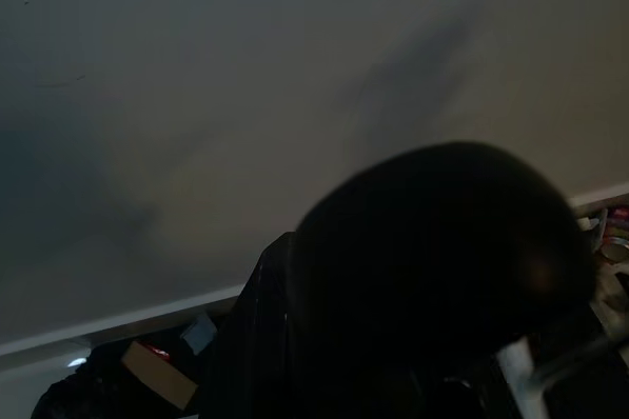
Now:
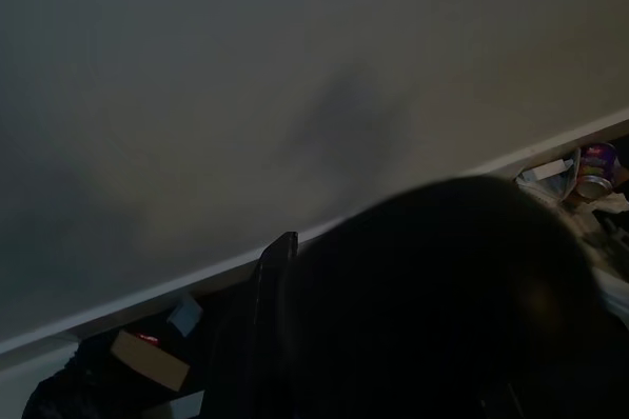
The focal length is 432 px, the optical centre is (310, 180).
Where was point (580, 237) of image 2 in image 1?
[601, 299]
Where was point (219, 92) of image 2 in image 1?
[268, 124]
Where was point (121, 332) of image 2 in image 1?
[134, 343]
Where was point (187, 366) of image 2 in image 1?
[194, 385]
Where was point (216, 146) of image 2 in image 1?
[256, 174]
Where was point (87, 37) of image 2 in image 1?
[161, 66]
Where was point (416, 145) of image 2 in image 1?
hidden
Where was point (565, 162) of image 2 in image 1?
[590, 221]
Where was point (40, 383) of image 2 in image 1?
[52, 385]
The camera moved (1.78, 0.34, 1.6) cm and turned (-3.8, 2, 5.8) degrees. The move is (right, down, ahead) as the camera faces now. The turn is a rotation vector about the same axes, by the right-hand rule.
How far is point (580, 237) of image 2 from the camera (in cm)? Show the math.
Match in image 1: (601, 299)
Lens distortion: small
Corrected for the turn = (601, 299) rotated by (3.8, -2, -5.8) degrees = (585, 238)
Shift in x = 585 - 580 = 5 px, too small to triangulate
Depth by eye: about 71.6 cm
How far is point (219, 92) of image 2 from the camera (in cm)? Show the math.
Match in image 1: (268, 124)
Lens distortion: small
Corrected for the turn = (268, 124) rotated by (3.8, -2, -5.8) degrees = (245, 100)
Shift in x = 245 - 219 = 26 px
Pixels from centre = 245 - 310 = -65 px
Depth = (focal length * move right - pixels from centre * move ahead) / shift = (432 * 1.78 - (-65) * 1.6) / 26 = (768.96 - (-104)) / 26 = 872.96 / 26 = 33.6 cm
